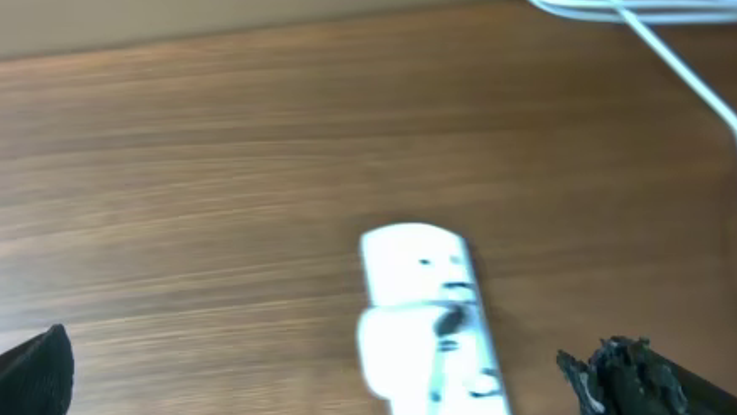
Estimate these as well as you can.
How far ahead of the fingertips is the socket @ 441,356, measured along the gripper's pointing direction? Measure in inches. Format: JSON Answer: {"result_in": 6.1}
Please say whether the socket @ 441,356 lies to the right of the robot's hand. Format: JSON Answer: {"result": true}
